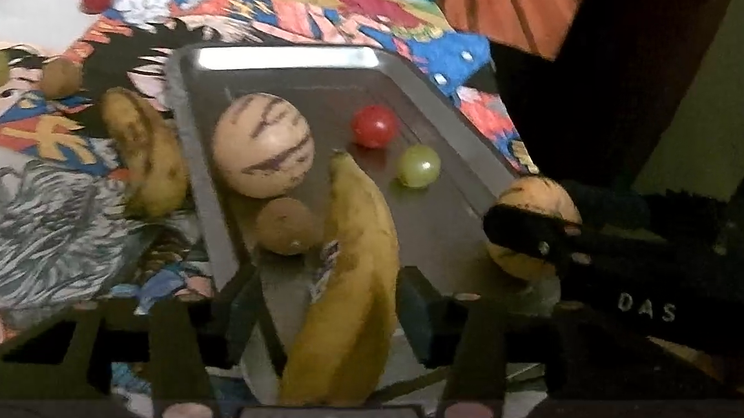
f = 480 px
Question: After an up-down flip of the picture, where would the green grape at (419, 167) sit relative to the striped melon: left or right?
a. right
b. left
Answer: a. right

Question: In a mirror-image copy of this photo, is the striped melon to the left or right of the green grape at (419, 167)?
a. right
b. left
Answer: a. right

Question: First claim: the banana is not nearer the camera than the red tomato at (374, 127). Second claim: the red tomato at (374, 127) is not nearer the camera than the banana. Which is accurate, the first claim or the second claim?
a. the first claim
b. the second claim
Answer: b. the second claim

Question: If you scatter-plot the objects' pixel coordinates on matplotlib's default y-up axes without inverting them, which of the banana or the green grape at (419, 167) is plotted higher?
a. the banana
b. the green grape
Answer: a. the banana

